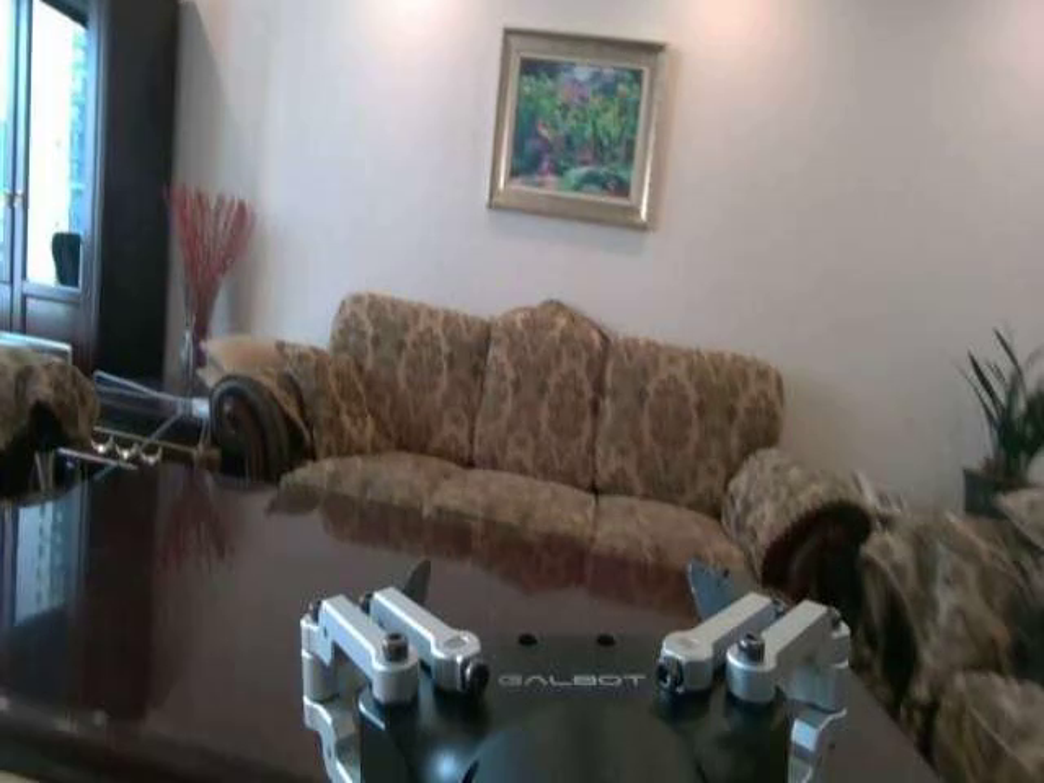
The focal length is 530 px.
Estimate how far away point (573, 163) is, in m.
2.60
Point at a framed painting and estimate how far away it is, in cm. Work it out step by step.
Location: (578, 105)
Edges: (497, 121), (656, 136)
Apparent size = √((656 − 497)² + (136 − 121)²) = 160 px
True size ≈ 77.5 cm
Depth = focal length × true size / apparent size = 530 × 77.5 / 160 = 256.7 cm
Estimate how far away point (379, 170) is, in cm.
275.3
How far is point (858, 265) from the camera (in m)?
2.41
